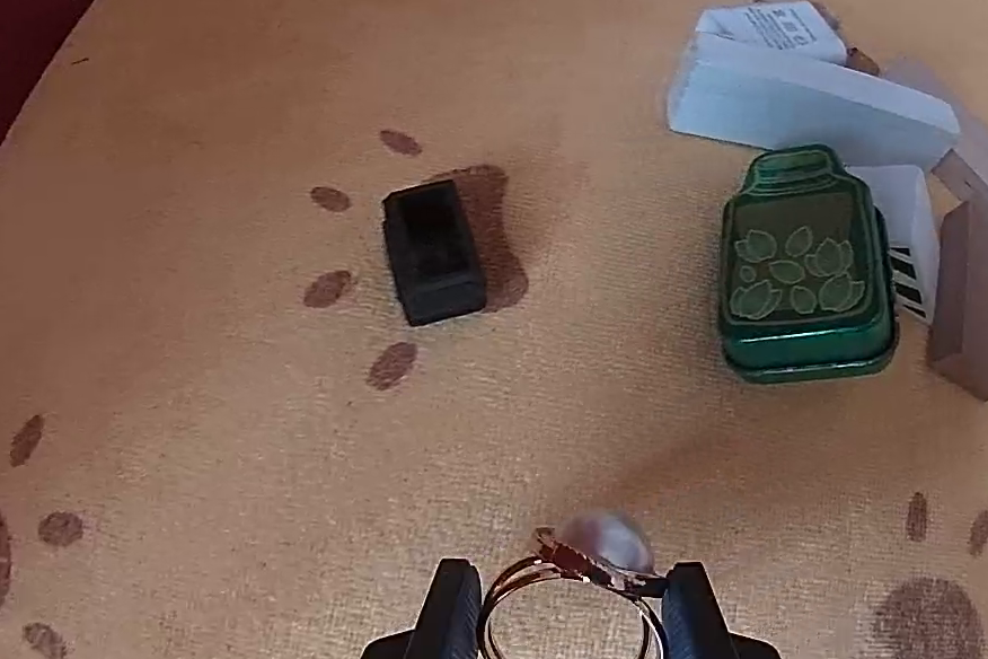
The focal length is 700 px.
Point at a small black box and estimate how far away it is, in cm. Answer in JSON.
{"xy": [437, 268], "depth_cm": 14.7}
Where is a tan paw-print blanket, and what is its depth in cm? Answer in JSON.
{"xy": [179, 462], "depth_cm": 14.4}
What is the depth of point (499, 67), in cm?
19.4
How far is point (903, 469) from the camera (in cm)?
17.7
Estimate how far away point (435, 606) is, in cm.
10.5
